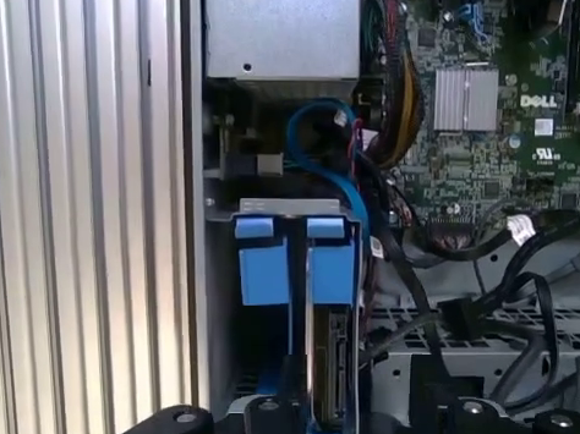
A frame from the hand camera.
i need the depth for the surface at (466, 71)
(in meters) 0.324 meters
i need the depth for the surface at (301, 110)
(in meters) 0.270 meters
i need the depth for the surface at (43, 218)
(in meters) 0.382 meters
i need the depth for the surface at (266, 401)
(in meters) 0.115 meters
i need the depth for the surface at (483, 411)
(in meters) 0.108 meters
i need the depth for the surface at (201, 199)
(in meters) 0.204 meters
